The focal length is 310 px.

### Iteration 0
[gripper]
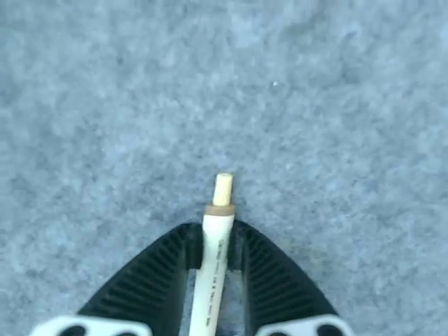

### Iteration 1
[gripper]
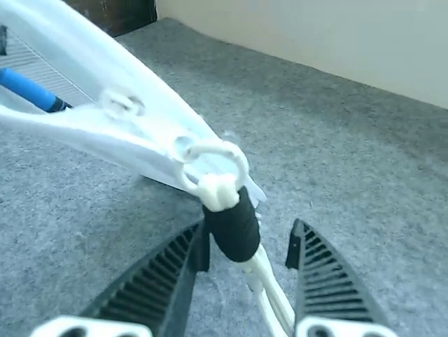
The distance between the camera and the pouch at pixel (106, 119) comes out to 9.0 cm.
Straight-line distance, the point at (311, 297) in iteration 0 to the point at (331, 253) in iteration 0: 3.6 cm.
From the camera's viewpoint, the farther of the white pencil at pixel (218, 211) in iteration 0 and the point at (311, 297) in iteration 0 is the white pencil at pixel (218, 211) in iteration 0.
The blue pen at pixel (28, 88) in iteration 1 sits 15.1 cm from the camera.
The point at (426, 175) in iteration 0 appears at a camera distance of 10.5 cm.
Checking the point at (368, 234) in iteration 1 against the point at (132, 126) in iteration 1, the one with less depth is the point at (132, 126) in iteration 1.
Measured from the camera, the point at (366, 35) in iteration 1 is 40.5 cm away.
